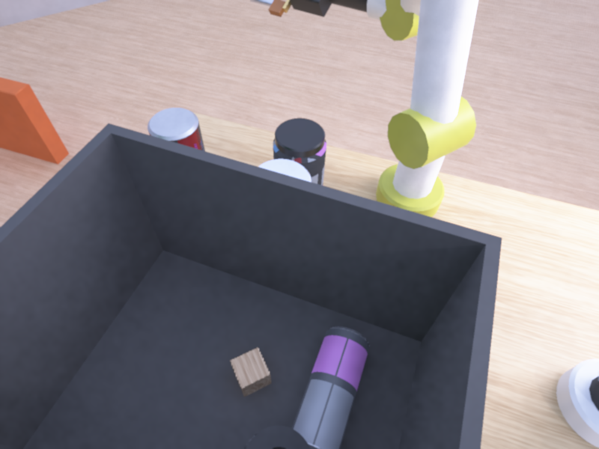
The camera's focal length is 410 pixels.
distance camera to the spot at (x=89, y=417)	45.9 cm
distance camera to the can located at (x=332, y=388)	43.1 cm
distance camera to the cube located at (x=251, y=371)	45.9 cm
distance camera to the spot at (x=238, y=257)	52.6 cm
distance camera to the spot at (x=285, y=334)	52.2 cm
